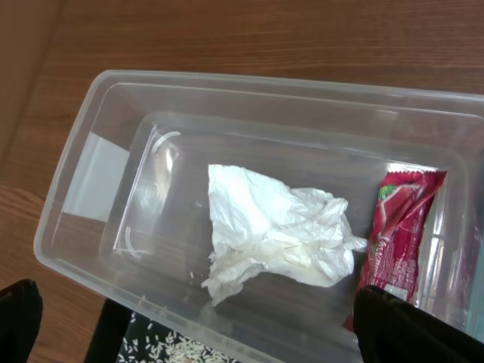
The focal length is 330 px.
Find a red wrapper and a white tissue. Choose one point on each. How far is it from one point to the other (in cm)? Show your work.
Red wrapper: pixel (407, 188), depth ≈ 25.6 cm
White tissue: pixel (282, 235), depth ≈ 26.9 cm
Offset in the image plane ≈ 10.4 cm
Depth offset = 26.9 - 25.6 = 1.3 cm
Total distance = sqrt(offset in the image plane^2 + depth offset^2) = sqrt(10.4^2 + 1.3^2) = 10.5 cm
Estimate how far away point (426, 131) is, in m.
0.225
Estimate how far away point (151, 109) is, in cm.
36.1
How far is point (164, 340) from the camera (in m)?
0.324
